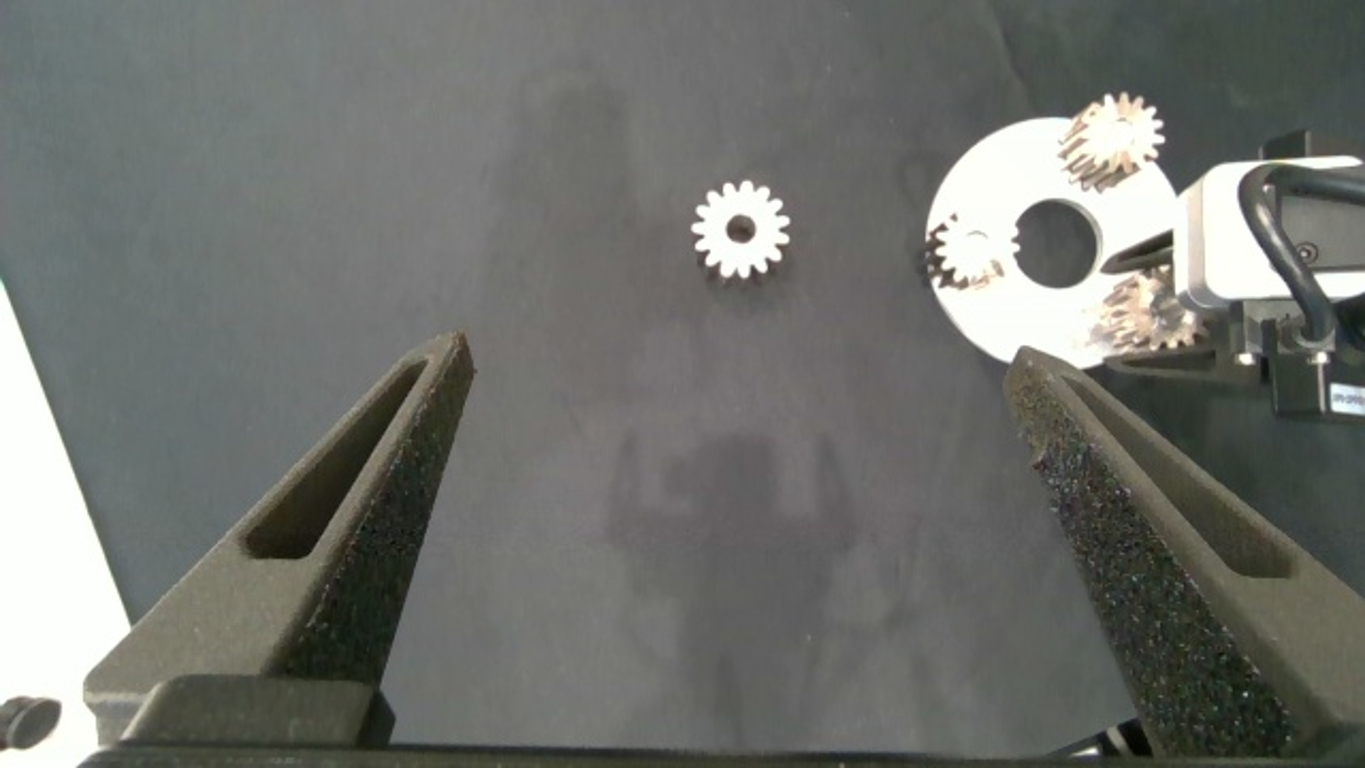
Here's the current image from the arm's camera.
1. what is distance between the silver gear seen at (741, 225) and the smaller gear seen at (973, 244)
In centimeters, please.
12.2
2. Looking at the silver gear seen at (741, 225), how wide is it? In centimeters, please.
4.8
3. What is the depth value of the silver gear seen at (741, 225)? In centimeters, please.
38.1
